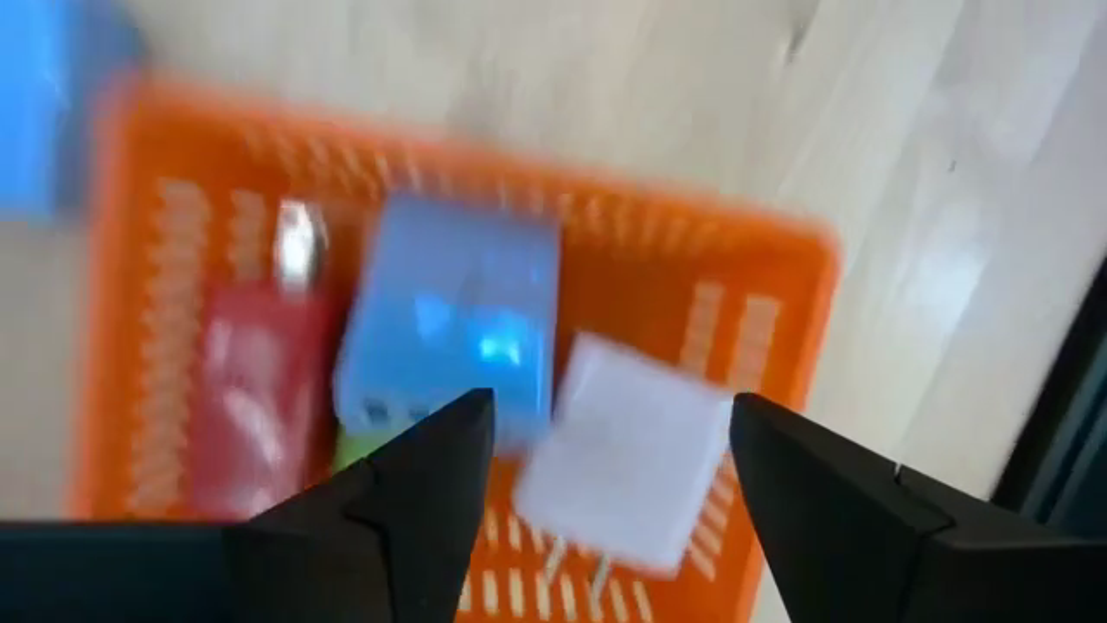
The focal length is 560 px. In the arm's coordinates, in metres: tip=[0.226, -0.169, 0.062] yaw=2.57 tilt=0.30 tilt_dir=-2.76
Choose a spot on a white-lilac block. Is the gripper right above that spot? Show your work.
White-lilac block: at (618, 454)
Where the gripper would land: (599, 403)
Offset right in the picture ≈ 0.005 m
Offset up in the picture ≈ -0.011 m
Picture right, in the arm's axes = (cos(yaw), sin(yaw)) = (cos(2.57), sin(2.57)) = (-0.841, 0.541)
Picture up, in the arm's axes = (-sin(yaw), cos(yaw)) = (-0.541, -0.841)
Move = offset right * picture right + offset up * picture up = 0.005 * (-0.841, 0.541) + (-0.011) * (-0.541, -0.841) = (0.002, 0.012) m
New position = tip + move = (0.226, -0.169) + (0.002, 0.012) = (0.228, -0.157) m
Distance to move = sqrt(0.002^2 + 0.012^2) = 0.012 m
Lined up (within 0.02 m)? 0.012 < 0.02, so yes
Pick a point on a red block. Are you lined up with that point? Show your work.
Red block: at (256, 390)
Where the gripper would land: (599, 403)
Offset right in the picture ≈ -0.073 m
Offset up in the picture ≈ 0.002 m
Picture right, in the arm's axes = (cos(yaw), sin(yaw)) = (cos(2.57), sin(2.57)) = (-0.841, 0.541)
Picture up, in the arm's axes = (-sin(yaw), cos(yaw)) = (-0.541, -0.841)
Move = offset right * picture right + offset up * picture up = -0.073 * (-0.841, 0.541) + 0.002 * (-0.541, -0.841) = (0.060, -0.041) m
New position = tip + move = (0.226, -0.169) + (0.060, -0.041) = (0.286, -0.210) m
Distance to move = sqrt(0.060^2 + (-0.041)^2) = 0.073 m
Lined up (within 0.02 m)? 0.073 >= 0.02, so no
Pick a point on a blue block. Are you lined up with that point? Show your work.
Blue block: at (454, 329)
Where the gripper would land: (599, 403)
Offset right in the picture ≈ -0.029 m
Offset up in the picture ≈ 0.016 m
Picture right, in the arm's axes = (cos(yaw), sin(yaw)) = (cos(2.57), sin(2.57)) = (-0.841, 0.541)
Picture up, in the arm's axes = (-sin(yaw), cos(yaw)) = (-0.541, -0.841)
Move = offset right * picture right + offset up * picture up = -0.029 * (-0.841, 0.541) + 0.016 * (-0.541, -0.841) = (0.016, -0.029) m
New position = tip + move = (0.226, -0.169) + (0.016, -0.029) = (0.242, -0.198) m
Distance to move = sqrt(0.016^2 + (-0.029)^2) = 0.033 m
Lined up (within 0.02 m)? 0.033 >= 0.02, so no
